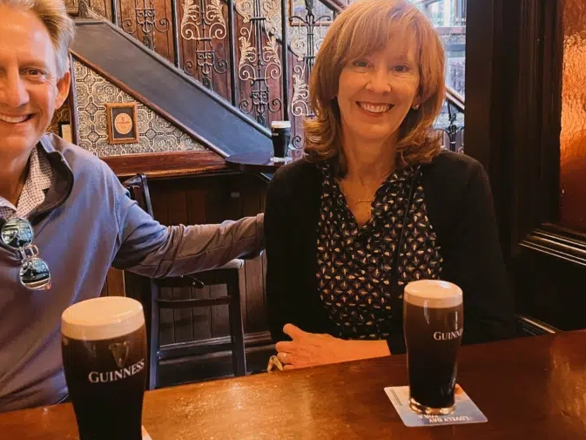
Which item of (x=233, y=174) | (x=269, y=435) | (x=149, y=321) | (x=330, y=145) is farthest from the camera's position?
(x=233, y=174)

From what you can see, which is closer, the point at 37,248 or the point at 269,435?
the point at 269,435

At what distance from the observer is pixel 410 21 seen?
1412 millimetres

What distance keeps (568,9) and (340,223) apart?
2.34 feet

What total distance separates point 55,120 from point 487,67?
3110mm

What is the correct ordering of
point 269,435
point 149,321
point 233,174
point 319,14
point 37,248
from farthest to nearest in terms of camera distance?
point 319,14, point 233,174, point 149,321, point 37,248, point 269,435

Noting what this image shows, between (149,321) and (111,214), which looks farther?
(149,321)

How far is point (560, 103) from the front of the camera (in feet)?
5.02

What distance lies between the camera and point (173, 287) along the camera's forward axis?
9.51 feet

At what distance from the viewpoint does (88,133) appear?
3.38m

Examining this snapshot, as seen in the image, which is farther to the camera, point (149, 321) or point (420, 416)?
point (149, 321)

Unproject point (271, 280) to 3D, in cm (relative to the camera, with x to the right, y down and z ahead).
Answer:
(-6, 15, 157)

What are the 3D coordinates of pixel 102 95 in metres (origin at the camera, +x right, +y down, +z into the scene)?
(-1.05, -0.69, 3.39)

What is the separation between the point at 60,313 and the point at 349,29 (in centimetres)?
90

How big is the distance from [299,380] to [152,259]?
0.80 m

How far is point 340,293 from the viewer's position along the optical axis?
1.46 meters

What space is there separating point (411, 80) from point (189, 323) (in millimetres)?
2294

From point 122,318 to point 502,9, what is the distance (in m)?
1.30

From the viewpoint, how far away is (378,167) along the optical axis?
1.58 metres

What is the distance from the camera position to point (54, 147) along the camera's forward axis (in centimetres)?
147

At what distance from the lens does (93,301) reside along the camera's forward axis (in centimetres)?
79

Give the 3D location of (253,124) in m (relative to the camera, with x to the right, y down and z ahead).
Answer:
(-0.24, -0.58, 3.81)

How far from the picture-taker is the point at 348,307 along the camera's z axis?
4.78 ft
